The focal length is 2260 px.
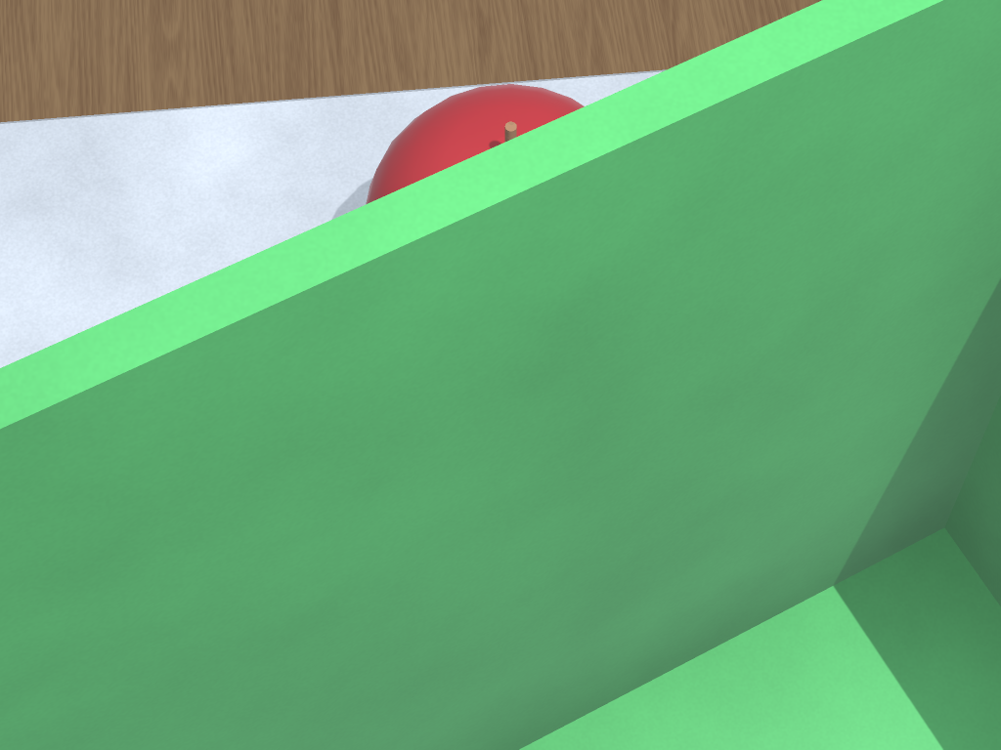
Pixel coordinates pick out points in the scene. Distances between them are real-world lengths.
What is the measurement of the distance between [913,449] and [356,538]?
147 millimetres

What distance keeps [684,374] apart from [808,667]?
0.146 meters

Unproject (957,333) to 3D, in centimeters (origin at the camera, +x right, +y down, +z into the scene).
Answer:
(8.4, -0.8, 41.4)

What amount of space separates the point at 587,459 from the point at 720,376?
0.026 meters

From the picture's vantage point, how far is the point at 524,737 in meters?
0.479

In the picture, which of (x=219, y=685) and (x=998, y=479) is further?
(x=998, y=479)

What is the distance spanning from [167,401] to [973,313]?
176 mm

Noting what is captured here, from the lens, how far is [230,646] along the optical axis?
0.363 metres

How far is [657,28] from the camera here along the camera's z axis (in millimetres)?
1438

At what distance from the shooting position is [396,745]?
44.2 centimetres

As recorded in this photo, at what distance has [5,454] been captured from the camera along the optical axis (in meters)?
0.281

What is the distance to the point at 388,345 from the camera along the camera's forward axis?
308mm

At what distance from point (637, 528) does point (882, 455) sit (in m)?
0.063

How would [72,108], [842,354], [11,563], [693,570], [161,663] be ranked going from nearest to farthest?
1. [11,563]
2. [161,663]
3. [842,354]
4. [693,570]
5. [72,108]

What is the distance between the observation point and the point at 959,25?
317mm

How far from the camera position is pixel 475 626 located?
1.349ft

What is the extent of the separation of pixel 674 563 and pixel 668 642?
42mm

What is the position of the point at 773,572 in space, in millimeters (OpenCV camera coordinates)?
(57, 41, 474)

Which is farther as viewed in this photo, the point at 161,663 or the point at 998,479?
the point at 998,479

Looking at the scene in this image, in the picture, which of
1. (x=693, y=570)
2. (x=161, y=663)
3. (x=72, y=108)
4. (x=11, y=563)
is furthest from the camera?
(x=72, y=108)

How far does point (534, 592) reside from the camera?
0.412 m

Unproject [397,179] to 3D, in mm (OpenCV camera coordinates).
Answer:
(-23, -43, 496)
